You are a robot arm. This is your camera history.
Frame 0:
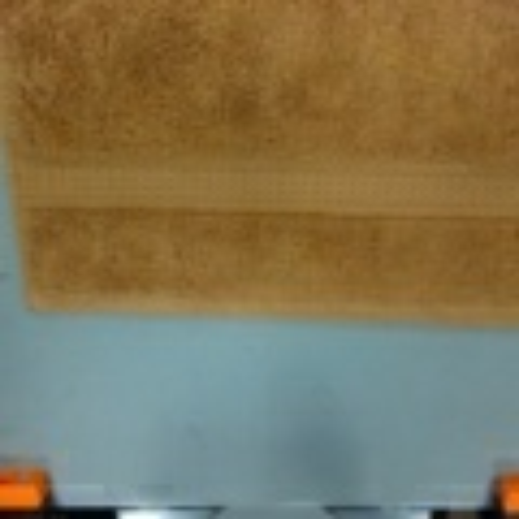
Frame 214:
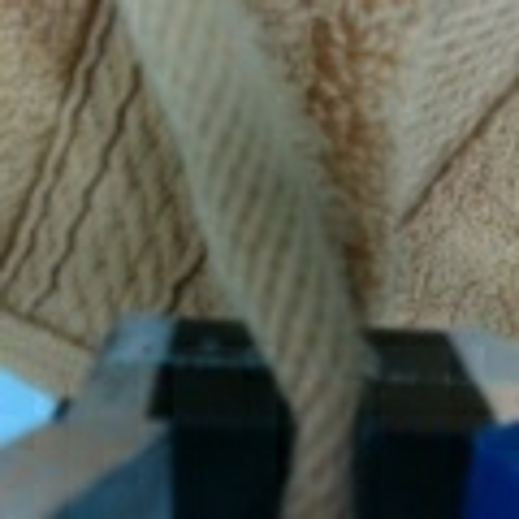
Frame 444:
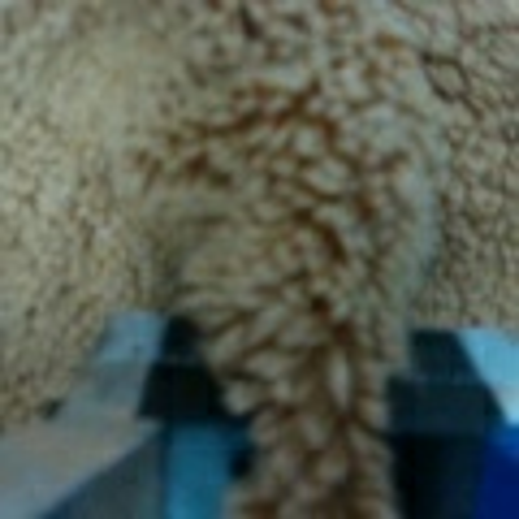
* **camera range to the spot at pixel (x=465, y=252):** 6 inches
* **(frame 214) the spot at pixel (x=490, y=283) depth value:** 6 inches
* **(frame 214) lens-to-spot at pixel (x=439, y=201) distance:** 5 inches
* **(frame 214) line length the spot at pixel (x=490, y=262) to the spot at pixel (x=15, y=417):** 5 inches
